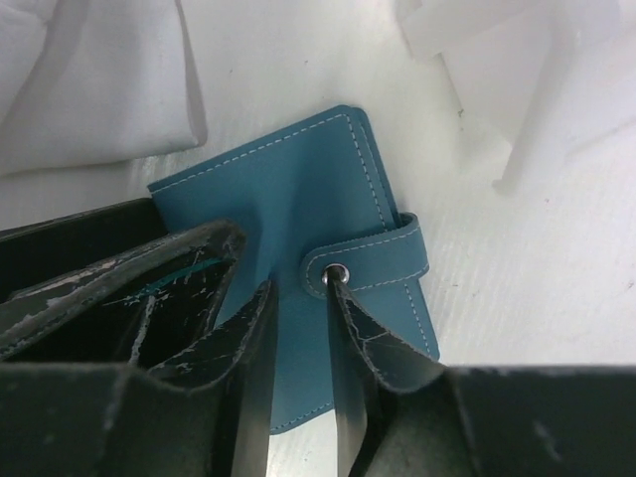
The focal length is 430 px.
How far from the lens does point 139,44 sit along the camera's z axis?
137 mm

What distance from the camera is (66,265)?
0.123m

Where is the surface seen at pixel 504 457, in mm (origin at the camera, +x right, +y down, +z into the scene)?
(13, 15, 30)

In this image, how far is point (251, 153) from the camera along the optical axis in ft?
0.476

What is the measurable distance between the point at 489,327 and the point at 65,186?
0.172 meters

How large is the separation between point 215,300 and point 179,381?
0.190 feet

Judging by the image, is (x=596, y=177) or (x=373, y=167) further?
(x=596, y=177)

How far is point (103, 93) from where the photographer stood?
0.452ft

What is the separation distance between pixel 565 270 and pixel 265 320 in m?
0.134

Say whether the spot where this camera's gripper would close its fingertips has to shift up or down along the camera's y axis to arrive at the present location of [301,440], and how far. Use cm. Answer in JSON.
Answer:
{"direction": "down", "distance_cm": 6.9}

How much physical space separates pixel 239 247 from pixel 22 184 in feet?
0.267

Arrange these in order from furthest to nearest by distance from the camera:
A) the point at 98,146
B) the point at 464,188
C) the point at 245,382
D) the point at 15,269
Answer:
the point at 464,188 → the point at 98,146 → the point at 15,269 → the point at 245,382

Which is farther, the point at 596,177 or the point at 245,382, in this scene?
the point at 596,177

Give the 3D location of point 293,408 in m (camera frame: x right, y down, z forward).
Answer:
(-0.010, 0.067, 0.168)

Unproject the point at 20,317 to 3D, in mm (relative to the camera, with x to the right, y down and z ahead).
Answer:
(-54, 14, 76)

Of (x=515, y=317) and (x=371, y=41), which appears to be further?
(x=515, y=317)

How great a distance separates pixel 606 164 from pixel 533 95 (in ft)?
0.311

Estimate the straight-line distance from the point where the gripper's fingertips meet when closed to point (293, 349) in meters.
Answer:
0.027

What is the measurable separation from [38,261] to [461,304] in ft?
0.491

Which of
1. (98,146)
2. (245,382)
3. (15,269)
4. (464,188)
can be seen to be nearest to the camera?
(245,382)

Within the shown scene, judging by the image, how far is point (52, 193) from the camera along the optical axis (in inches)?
5.76

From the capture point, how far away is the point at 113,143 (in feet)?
0.465

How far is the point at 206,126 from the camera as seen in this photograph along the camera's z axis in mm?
148

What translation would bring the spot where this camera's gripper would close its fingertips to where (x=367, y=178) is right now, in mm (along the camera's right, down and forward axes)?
(23, -38, 1)

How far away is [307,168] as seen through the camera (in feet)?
0.486

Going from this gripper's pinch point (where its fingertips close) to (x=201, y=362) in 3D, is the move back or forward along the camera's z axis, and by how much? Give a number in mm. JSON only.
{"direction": "back", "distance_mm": 72}

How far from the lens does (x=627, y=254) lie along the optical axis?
180 mm
